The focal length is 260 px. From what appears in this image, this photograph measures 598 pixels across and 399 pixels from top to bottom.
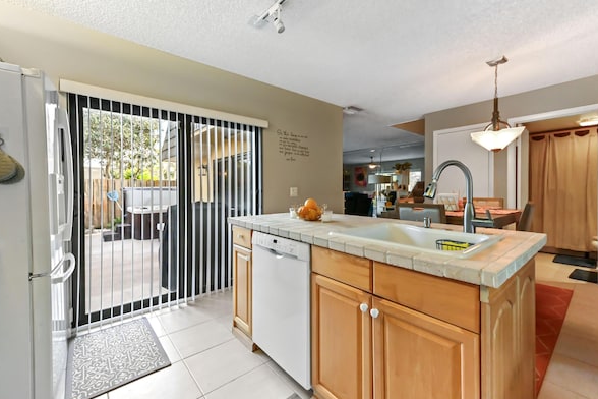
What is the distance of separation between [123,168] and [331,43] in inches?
82.4

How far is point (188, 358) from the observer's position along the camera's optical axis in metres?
1.79

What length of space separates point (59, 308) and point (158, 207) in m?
1.04

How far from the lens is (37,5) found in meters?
1.85

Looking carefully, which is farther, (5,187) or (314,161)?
(314,161)

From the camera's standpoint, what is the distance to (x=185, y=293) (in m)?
2.61

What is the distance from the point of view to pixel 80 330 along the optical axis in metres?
2.09

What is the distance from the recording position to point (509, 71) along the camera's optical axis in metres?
2.87

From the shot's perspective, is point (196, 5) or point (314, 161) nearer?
point (196, 5)

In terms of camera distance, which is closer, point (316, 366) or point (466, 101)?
point (316, 366)

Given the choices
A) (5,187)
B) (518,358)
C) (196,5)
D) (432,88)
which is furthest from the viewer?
(432,88)

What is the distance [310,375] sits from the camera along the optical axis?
137 cm

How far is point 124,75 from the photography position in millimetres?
2297

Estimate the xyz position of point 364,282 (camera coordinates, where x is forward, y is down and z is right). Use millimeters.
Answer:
(1106, 352, 278)

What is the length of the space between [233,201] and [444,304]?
245 cm

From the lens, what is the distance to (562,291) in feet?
9.37

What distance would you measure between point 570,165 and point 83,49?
21.7 ft

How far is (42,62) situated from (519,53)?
4.04 m

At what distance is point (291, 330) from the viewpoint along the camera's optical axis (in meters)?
1.46

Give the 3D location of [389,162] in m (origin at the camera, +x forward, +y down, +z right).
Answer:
(10.73, -1.51, 3.70)

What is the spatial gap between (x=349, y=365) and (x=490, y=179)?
3.90m

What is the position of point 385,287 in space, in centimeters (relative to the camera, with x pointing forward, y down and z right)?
(103, 35, 34)

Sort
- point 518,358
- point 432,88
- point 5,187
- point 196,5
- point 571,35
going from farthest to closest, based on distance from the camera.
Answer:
point 432,88
point 571,35
point 196,5
point 5,187
point 518,358
